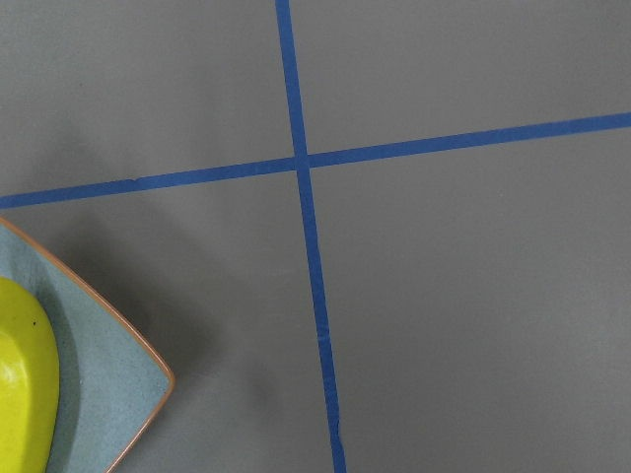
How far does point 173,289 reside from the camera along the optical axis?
1.212 ft

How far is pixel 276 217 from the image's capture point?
13.98 inches

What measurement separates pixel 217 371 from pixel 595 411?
0.972ft

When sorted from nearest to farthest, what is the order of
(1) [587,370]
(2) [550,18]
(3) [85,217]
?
1. (2) [550,18]
2. (1) [587,370]
3. (3) [85,217]

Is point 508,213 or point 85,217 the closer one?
point 508,213

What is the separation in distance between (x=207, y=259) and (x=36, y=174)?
156mm

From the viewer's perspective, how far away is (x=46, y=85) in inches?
14.21

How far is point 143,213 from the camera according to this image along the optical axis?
1.197 ft

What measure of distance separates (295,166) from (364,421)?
210 millimetres

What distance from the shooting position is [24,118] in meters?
0.366

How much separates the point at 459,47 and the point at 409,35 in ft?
0.121

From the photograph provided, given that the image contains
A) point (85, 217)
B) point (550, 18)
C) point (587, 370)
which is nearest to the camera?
point (550, 18)

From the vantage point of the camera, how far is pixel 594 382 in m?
0.346

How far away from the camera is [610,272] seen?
13.21 inches

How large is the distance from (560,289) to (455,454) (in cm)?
15.3

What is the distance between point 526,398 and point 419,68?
0.862 ft

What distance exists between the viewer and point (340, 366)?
1.192 ft

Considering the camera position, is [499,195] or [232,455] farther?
[232,455]

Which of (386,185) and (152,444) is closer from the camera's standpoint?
(386,185)

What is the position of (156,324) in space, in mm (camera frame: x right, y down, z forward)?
(-130, 70, 373)

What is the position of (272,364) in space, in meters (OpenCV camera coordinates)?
(-0.035, 0.101, 0.369)

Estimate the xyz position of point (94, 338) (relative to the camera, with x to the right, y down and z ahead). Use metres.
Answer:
(-0.159, 0.072, 0.328)

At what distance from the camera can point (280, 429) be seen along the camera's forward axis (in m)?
0.374
